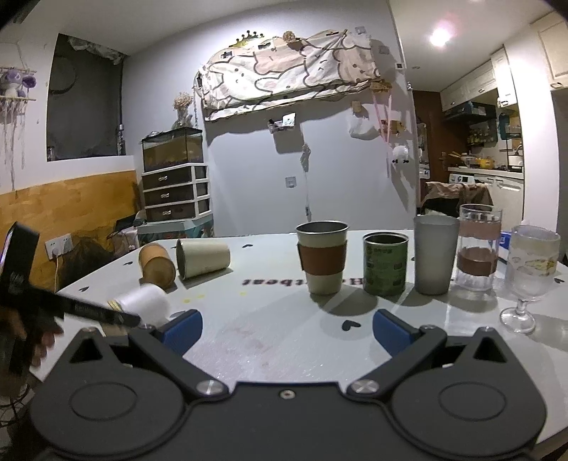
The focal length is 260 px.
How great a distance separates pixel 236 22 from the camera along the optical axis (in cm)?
110.3

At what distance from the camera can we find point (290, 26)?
1075mm

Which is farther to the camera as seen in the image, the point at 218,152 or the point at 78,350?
the point at 218,152

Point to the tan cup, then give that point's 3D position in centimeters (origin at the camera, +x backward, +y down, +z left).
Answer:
(156, 266), at (-45.0, 3.8, 25.1)

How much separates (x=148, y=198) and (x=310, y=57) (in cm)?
112.8

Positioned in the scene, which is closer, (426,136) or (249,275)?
(249,275)

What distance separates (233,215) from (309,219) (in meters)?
0.427

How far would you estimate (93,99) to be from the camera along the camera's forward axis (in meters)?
1.103

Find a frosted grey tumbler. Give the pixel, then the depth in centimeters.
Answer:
[434,253], 33.7 centimeters

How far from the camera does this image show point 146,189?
1.255m

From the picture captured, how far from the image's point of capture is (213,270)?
1.747 feet

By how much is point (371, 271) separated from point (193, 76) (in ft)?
4.961

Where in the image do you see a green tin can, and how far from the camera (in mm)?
(384, 264), 366 mm

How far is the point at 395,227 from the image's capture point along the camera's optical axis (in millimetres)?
1307

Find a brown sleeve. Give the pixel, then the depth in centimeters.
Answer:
(322,261), 38.2 centimeters

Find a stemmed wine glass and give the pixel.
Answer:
(529, 277)

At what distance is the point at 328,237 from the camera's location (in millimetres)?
369

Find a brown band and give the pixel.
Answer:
[477, 265]

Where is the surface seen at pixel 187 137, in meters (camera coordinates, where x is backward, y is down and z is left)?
(-1.205, -0.559, 0.526)

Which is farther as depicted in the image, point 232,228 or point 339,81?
point 232,228

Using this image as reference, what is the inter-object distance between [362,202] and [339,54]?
0.798 m

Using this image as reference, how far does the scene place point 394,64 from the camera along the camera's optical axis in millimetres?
1045

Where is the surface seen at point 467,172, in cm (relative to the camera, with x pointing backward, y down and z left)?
(-236.3, -81.0, -195.6)
